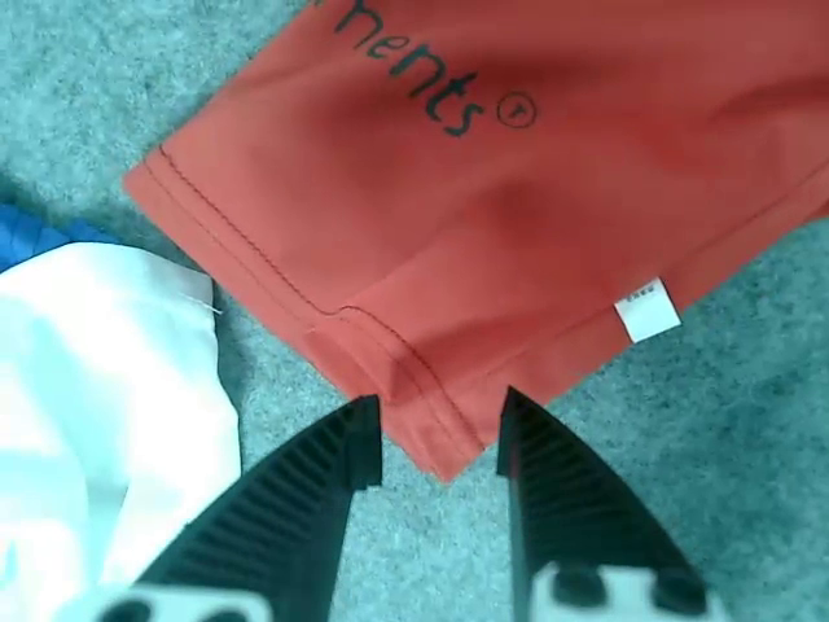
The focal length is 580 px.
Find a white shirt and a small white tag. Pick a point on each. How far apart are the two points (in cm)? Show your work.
White shirt: pixel (104, 415), depth: about 19.1 cm
Small white tag: pixel (645, 311), depth: about 18.7 cm
Difference in the image plane: about 17.8 cm
Depth difference = 19.1 - 18.7 = 0.4 cm
Straight-line distance = sqrt(difference in the image plane^2 + depth difference^2) = sqrt(17.8^2 + 0.4^2) = 17.8 cm
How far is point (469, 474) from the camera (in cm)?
21.2
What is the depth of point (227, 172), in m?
0.177
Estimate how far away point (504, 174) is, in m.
0.177
